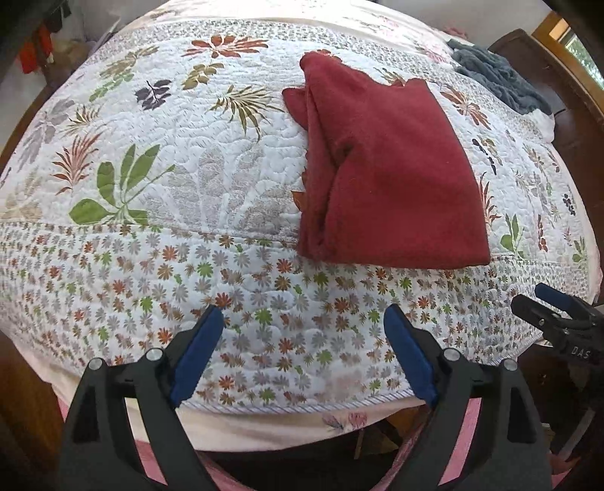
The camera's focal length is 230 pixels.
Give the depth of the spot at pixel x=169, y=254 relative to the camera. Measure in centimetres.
About 17.4 centimeters.
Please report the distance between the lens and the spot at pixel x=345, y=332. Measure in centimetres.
About 19.0 centimeters.
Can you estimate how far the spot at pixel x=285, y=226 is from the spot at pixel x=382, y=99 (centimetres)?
About 17.9 centimeters.
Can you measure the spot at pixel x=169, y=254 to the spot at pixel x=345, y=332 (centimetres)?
About 16.6 centimeters.
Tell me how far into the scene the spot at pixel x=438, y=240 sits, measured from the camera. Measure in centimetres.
About 18.5 centimeters.
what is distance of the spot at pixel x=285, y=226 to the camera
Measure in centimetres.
About 21.1 centimeters.
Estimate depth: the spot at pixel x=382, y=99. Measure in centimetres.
About 20.8 centimeters.
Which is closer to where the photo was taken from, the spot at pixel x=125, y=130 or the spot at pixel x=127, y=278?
The spot at pixel x=127, y=278.
